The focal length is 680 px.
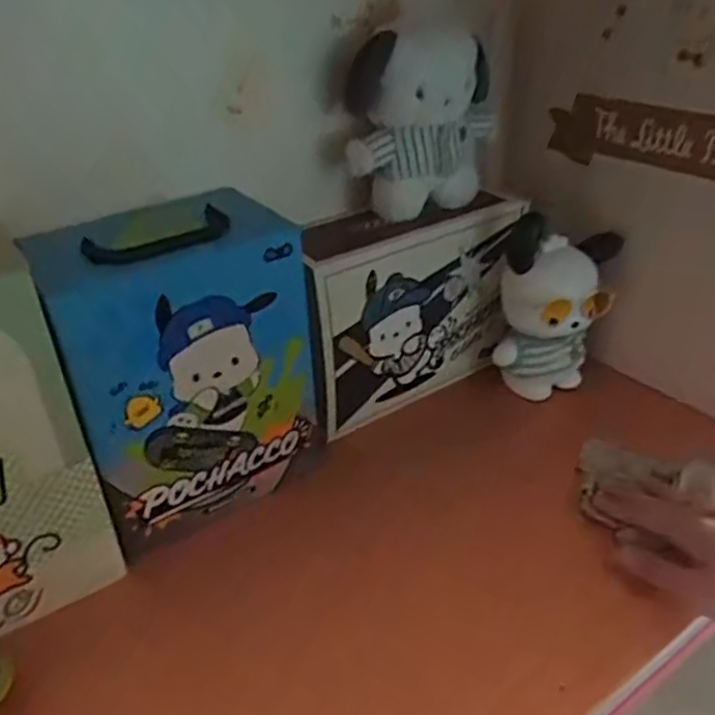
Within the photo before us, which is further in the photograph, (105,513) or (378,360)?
(378,360)

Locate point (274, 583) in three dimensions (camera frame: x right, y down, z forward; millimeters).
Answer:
(-67, 181, 542)

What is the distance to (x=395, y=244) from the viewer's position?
0.61 meters

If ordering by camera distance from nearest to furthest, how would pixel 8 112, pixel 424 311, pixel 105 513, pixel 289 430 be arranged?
pixel 105 513 → pixel 289 430 → pixel 424 311 → pixel 8 112

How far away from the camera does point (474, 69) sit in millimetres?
590

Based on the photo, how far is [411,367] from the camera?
0.69m

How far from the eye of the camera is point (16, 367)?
16.92 inches

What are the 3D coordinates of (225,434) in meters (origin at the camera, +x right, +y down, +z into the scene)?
(-0.109, 0.064, 0.562)

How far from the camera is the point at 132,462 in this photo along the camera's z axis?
1.713ft

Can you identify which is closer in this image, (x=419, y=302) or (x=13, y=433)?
(x=13, y=433)

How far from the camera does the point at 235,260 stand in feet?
1.64

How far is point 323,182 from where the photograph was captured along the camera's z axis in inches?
27.24

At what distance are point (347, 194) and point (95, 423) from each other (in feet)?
1.06

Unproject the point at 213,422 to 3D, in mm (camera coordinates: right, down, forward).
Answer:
(-116, 52, 549)

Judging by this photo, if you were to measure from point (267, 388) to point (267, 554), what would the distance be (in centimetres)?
13.4

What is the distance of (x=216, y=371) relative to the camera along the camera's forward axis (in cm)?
52.8

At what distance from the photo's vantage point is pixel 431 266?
2.115 feet

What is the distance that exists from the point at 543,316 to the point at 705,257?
0.16 meters

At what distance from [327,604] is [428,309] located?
0.962 feet

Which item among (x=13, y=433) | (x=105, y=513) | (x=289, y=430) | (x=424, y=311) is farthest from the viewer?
(x=424, y=311)

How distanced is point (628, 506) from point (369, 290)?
0.29 m

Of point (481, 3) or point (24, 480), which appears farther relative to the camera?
point (481, 3)

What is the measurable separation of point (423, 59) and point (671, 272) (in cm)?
31.1
